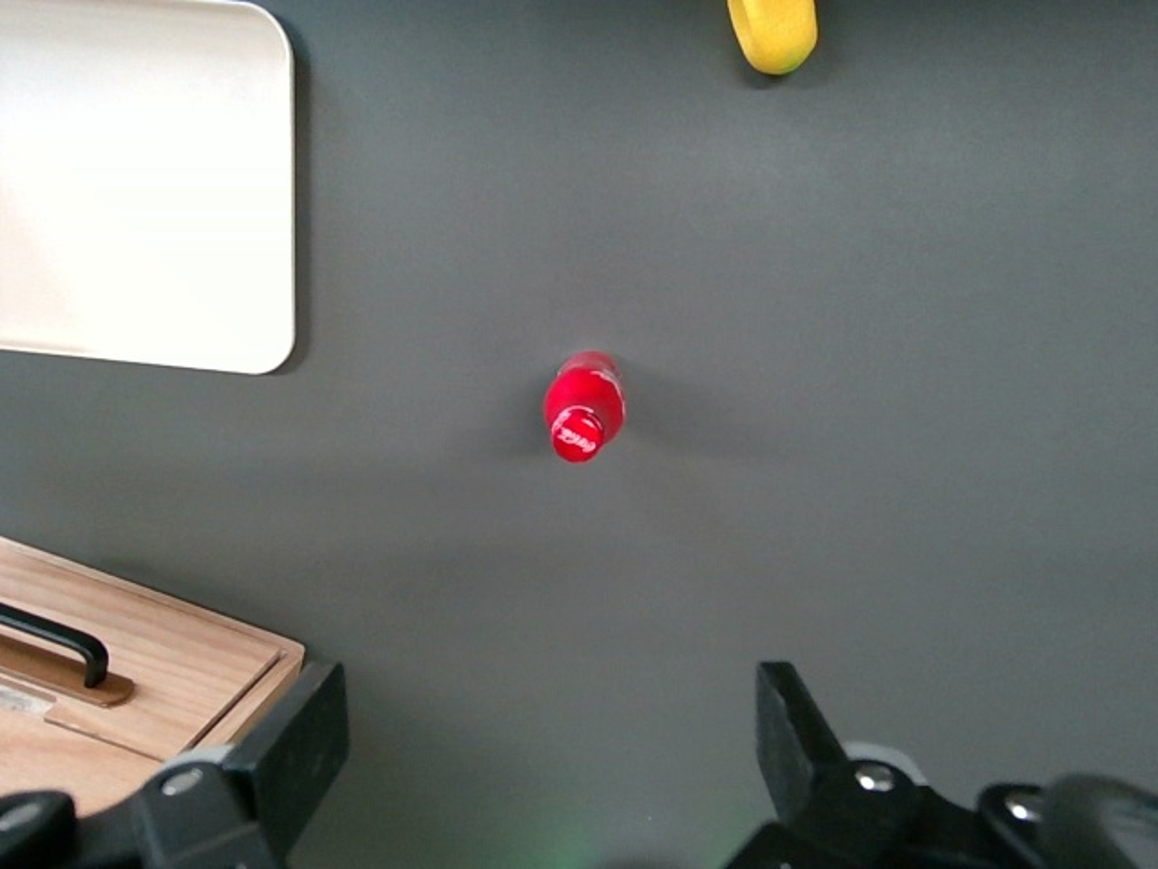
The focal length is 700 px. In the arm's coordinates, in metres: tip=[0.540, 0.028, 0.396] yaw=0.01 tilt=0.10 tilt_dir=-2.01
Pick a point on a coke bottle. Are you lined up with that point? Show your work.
Coke bottle: at (583, 411)
Spot straight below the gripper: (588, 445)
Gap right in the picture ~ -0.003 m
Gap up in the picture ~ 0.017 m
Picture right, in the arm's axes = (cos(yaw), sin(yaw)) = (cos(0.01), sin(0.01)) = (1.000, 0.010)
Picture up, in the arm's axes = (-sin(yaw), cos(yaw)) = (-0.010, 1.000)
Move = gap right * picture right + gap up * picture up = -0.003 * (1.000, 0.010) + 0.017 * (-0.010, 1.000) = (-0.003, 0.017) m
Target = tip + move = (0.540, 0.028) + (-0.003, 0.017) = (0.537, 0.045) m
Length of the move = sqrt((-0.003)**2 + 0.017**2) = 0.017 m
Lined up (within 0.02 m)? 0.017 < 0.02, so yes
